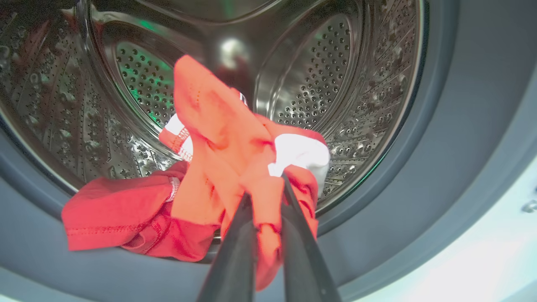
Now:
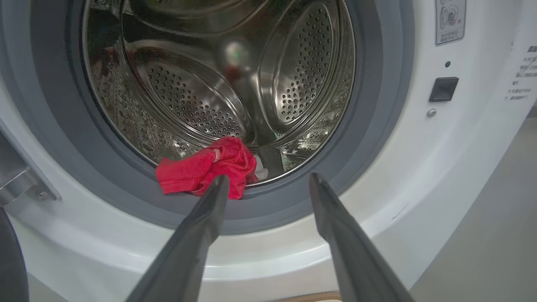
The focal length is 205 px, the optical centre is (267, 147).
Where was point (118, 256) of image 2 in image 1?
out of view
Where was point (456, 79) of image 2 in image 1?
out of view
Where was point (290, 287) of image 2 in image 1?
out of view
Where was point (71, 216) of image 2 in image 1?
out of view
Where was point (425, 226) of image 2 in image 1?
out of view
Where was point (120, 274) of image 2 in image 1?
out of view
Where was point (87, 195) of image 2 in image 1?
out of view
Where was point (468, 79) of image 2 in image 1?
out of view
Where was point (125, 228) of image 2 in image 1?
out of view
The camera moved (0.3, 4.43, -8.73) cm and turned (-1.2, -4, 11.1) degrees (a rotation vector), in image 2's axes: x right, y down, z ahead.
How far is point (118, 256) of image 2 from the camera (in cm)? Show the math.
Match in image 1: out of view, so can't triangulate
Depth by eye ≈ 24.5 cm
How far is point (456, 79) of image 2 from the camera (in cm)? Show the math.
Match in image 1: out of view, so can't triangulate
Depth by eye ≈ 16.8 cm
